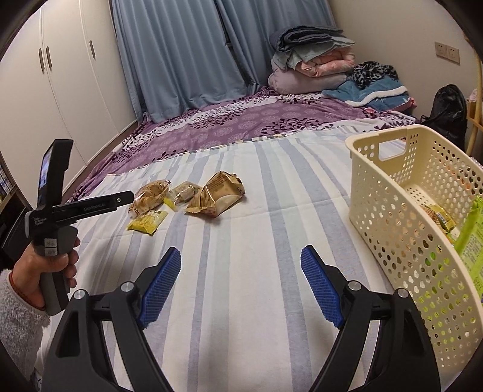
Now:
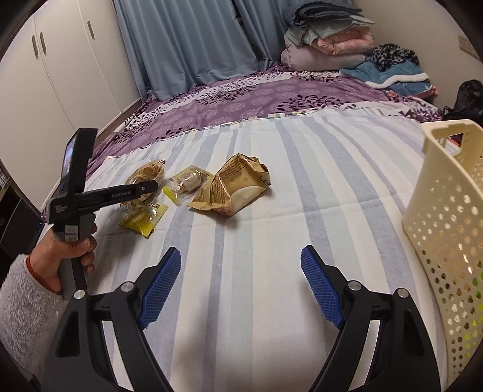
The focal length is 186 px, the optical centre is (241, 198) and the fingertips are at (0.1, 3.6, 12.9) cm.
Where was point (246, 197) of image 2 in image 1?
[227, 202]
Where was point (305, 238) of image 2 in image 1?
[268, 229]
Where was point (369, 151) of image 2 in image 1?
[330, 165]
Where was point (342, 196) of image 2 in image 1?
[299, 199]
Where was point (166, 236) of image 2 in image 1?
[167, 234]
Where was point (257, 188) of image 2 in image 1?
[235, 196]
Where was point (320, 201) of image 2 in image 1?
[282, 203]
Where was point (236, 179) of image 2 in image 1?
[219, 189]
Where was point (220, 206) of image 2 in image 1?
[207, 207]
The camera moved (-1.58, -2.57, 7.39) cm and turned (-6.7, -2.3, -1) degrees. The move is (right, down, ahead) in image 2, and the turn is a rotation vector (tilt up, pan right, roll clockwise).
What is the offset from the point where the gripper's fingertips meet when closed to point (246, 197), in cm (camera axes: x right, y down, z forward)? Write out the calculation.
In image 1: (227, 202)
Lens distortion: small
With the camera's turn undone = (227, 202) rotated by (6.7, 2.3, 1) degrees = (235, 180)
Parallax in y = 180 - 197 = -17 px
Pixels from centre = 180 - 198 = -18 px
Depth = (focal length * move down - pixels from centre * move ahead) / parallax = (186 * (-2.57) - (-18) * 7.39) / (-17) = (-478.02 - (-133.02)) / (-17) = -345 / (-17) = 20.3 cm
Right of the camera = (x - centre x) * depth / focal length = (246 - 241) * 20.3 / 186 = 0.5 cm
Down from the camera = (y - centre y) * depth / focal length = (197 - 198) * 20.3 / 186 = -0.1 cm
From the fingertips = (right, down, depth) - fingertips = (0.5, -0.1, 20.3) - (0.1, 3.6, 12.9) = (0.4, -3.7, 7.4) cm
Between the fingers? no
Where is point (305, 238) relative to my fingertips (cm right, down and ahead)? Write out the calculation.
In image 1: (268, 229)
Lens distortion: too large to triangulate
Estimated depth ≈ 16.7 cm
Right of the camera ≈ 6.1 cm
Down from the camera ≈ 3.8 cm
From the fingertips = (right, down, depth) - fingertips = (6.1, 3.8, 16.7) - (0.1, 3.6, 12.9) = (6.0, 0.2, 3.8) cm
Between the fingers? no
